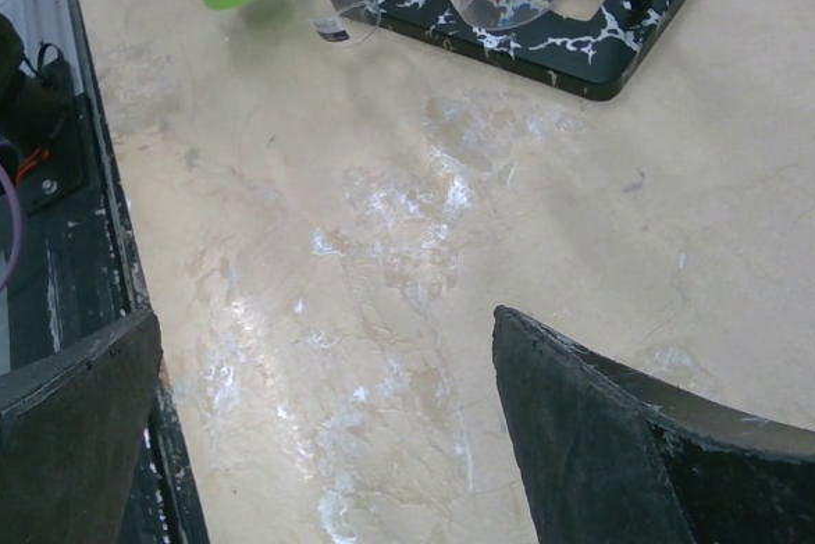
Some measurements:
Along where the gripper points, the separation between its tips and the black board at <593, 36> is 28.7 cm.
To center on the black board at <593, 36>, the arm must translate right.
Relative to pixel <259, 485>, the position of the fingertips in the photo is higher.
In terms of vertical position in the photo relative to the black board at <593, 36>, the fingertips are further down.
